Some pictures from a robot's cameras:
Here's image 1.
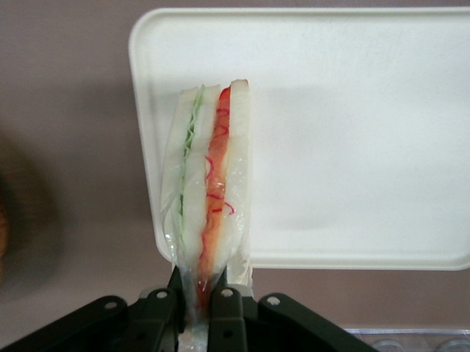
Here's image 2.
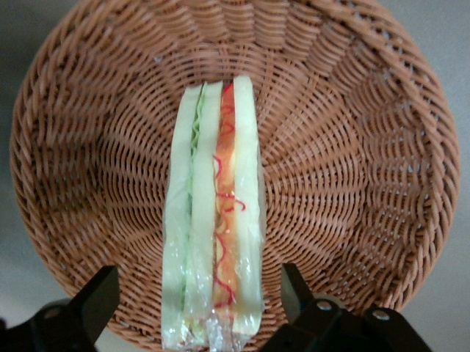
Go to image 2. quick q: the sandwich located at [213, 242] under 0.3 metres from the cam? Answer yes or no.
yes
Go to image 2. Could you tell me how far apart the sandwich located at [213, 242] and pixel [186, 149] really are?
0.055 metres
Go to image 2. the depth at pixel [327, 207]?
0.224 metres
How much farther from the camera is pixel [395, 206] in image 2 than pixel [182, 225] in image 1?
0.053 metres
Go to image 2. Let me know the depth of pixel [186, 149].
0.160 metres
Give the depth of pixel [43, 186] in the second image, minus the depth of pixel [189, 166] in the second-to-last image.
0.044 metres
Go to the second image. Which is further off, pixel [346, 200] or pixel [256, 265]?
pixel [346, 200]
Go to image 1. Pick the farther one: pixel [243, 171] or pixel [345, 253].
pixel [345, 253]
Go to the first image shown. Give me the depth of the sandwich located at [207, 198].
0.154 metres
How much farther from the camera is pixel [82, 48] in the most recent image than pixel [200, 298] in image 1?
0.035 metres
